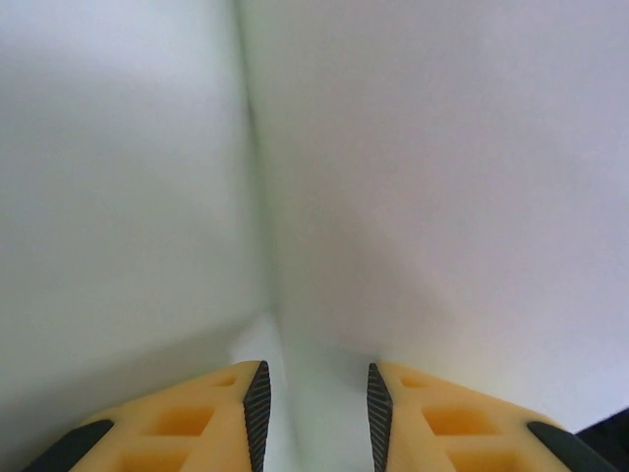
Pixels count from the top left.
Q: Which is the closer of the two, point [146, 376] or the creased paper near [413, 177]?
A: point [146, 376]
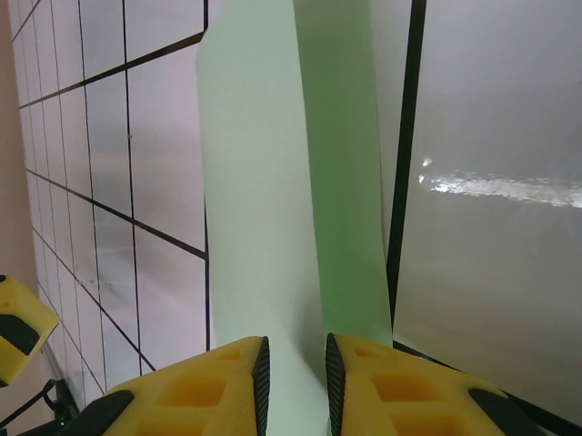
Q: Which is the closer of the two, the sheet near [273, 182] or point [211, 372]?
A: point [211, 372]
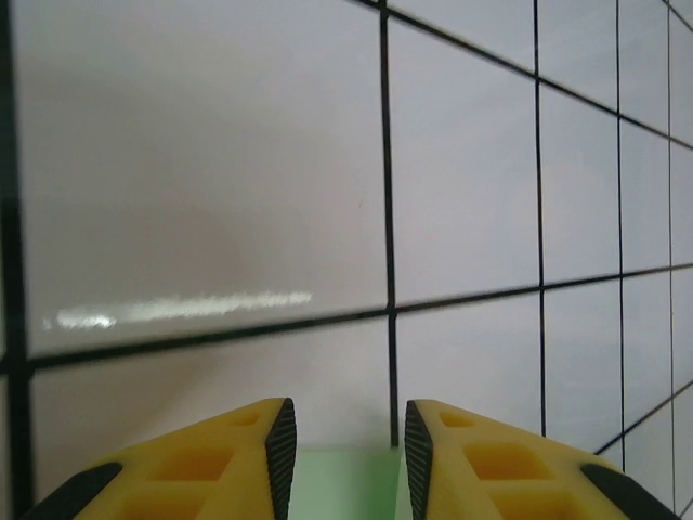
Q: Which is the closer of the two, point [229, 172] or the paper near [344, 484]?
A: point [229, 172]
